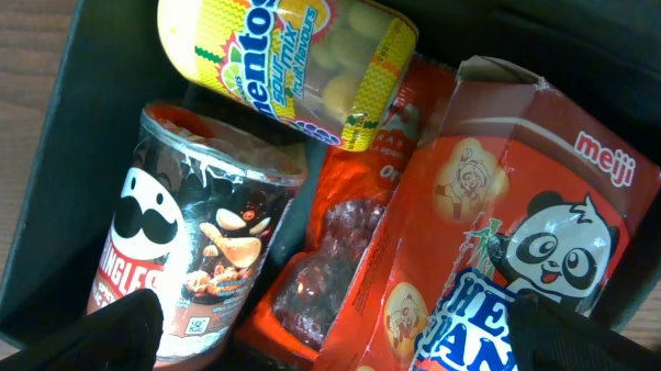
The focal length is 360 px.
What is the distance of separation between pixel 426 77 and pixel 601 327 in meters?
0.11

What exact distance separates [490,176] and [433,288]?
0.04m

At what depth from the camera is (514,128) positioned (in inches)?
3.89

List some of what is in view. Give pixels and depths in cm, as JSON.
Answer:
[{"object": "panda biscuit carton", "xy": [513, 266], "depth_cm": 10.2}, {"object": "yellow sweet tub", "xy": [282, 58], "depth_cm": 12.3}, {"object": "red sweet bag", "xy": [337, 256], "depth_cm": 15.5}, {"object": "crisp can", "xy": [193, 256], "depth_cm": 13.5}]

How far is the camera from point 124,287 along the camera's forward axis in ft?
0.46

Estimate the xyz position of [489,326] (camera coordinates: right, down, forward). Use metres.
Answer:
(0.045, 0.040, 0.101)

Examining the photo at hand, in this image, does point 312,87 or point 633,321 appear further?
point 633,321

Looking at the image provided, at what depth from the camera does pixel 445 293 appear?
0.10 m

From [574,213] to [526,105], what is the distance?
34mm

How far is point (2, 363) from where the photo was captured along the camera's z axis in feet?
0.19

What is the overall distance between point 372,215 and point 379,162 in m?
0.02

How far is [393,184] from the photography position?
14.8 cm

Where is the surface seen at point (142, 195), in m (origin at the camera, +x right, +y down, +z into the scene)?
(-0.071, 0.004, 0.134)

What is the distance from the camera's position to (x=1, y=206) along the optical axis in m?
0.23

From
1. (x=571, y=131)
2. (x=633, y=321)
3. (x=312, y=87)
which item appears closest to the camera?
(x=571, y=131)

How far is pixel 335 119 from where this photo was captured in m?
0.13

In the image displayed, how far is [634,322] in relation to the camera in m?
0.18

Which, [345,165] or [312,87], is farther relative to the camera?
[345,165]
